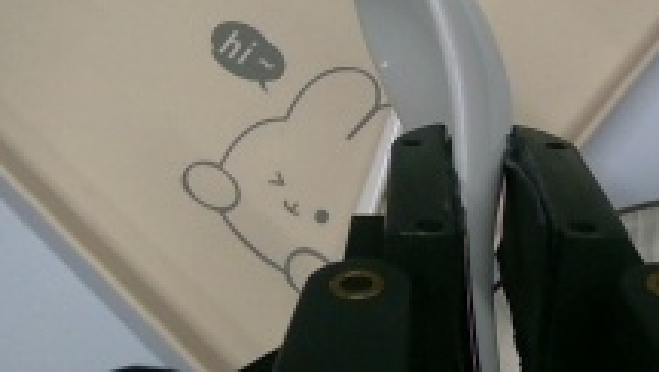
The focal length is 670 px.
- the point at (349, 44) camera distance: 23.7 centimeters
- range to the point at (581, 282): 7.4 centimeters
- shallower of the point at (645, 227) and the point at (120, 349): The point at (645, 227)
